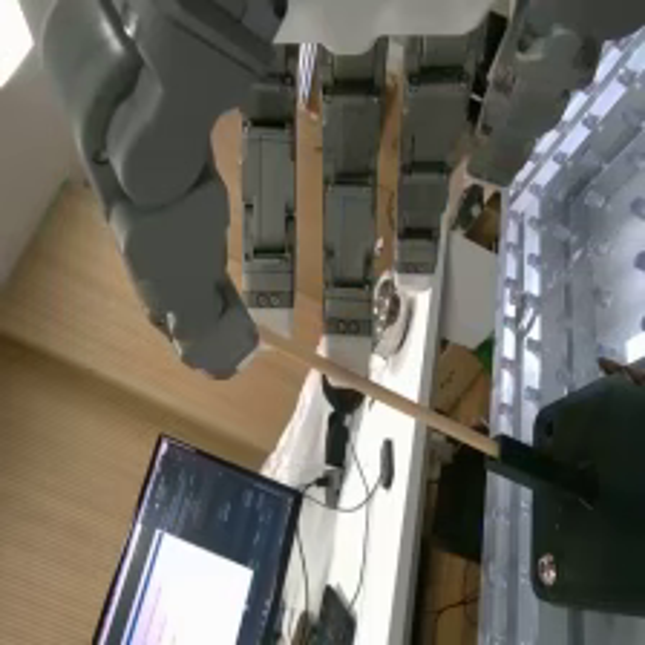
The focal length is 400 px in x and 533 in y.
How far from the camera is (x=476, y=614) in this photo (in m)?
1.42

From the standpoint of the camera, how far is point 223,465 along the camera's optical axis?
0.84 m

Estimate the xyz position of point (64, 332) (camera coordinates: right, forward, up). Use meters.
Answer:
(-1.629, 2.436, -0.055)

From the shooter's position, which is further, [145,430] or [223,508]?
[145,430]

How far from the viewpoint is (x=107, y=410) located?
7.945 feet

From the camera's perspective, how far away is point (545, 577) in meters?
0.17

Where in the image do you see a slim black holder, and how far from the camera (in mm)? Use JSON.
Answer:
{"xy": [539, 467], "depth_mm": 165}

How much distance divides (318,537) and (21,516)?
2182 millimetres

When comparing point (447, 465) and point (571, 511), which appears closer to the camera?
point (571, 511)

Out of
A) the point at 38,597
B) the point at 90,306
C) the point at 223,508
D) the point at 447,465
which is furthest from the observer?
the point at 90,306

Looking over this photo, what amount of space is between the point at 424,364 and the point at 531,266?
13.18 inches

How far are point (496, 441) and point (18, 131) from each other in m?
2.92

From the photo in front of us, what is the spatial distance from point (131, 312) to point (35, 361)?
599mm

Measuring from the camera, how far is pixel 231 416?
8.044 ft

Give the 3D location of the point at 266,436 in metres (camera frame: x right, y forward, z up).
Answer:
(-0.373, 2.446, -0.538)

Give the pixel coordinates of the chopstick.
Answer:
(387,398)

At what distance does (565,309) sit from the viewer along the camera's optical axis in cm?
22.7

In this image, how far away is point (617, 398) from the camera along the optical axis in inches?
6.49

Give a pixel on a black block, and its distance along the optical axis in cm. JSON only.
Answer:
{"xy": [583, 525], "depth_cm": 16.5}

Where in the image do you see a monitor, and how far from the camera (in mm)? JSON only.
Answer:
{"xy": [217, 534], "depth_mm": 800}

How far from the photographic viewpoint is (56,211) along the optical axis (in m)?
2.63
